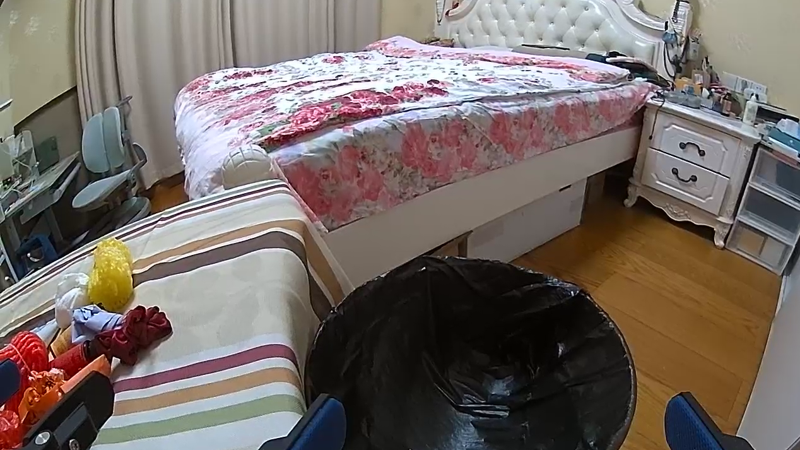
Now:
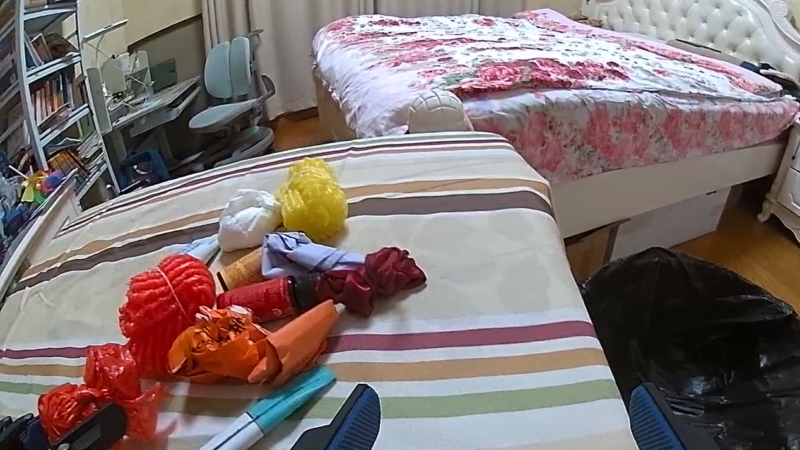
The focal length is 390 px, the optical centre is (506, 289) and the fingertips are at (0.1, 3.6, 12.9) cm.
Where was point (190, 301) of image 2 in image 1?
[29, 368]
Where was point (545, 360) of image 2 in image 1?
[238, 382]
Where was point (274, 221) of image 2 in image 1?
[86, 297]
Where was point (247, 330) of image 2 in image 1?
[56, 384]
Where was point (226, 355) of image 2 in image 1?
[45, 404]
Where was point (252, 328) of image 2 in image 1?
[60, 383]
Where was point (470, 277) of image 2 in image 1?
[205, 319]
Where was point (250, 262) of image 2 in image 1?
[67, 334]
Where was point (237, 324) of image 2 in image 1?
[50, 381]
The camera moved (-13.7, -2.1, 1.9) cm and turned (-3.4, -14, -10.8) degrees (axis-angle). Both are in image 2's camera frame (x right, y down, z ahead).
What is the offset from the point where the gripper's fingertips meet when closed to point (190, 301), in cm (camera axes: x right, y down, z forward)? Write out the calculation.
Match in image 1: (29, 368)
Lens distortion: too large to triangulate
Depth by eye: about 16.7 cm
Right of the camera: about -17.9 cm
Down from the camera: about 0.7 cm
From the fingertips = (right, down, depth) - fingertips = (-17.9, 0.7, 16.7) - (0.1, 3.6, 12.9) = (-18.0, -2.9, 3.8) cm
Would closing now pinch that exact spot? no
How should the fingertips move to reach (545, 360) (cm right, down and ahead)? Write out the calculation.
Match in image 1: (238, 382)
Lens distortion: too large to triangulate
Depth by eye: about 20.2 cm
Right of the camera = (x - centre x) * depth / focal length = (545 - 506) * 20.2 / 390 = 2.0 cm
Down from the camera = (y - centre y) * depth / focal length = (360 - 289) * 20.2 / 390 = 3.7 cm
From the fingertips = (right, down, depth) - fingertips = (2.0, 3.7, 20.2) - (0.1, 3.6, 12.9) = (1.9, 0.1, 7.3) cm
Would closing now pinch that exact spot? no
